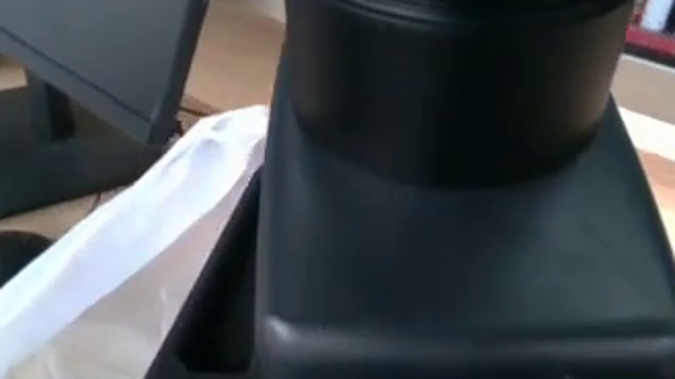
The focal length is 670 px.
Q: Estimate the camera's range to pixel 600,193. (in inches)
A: 2.8 inches
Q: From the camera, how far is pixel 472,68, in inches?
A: 2.4 inches
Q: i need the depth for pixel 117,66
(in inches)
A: 16.8 inches
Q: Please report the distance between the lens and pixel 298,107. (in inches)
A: 3.0 inches
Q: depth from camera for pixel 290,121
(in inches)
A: 3.1 inches
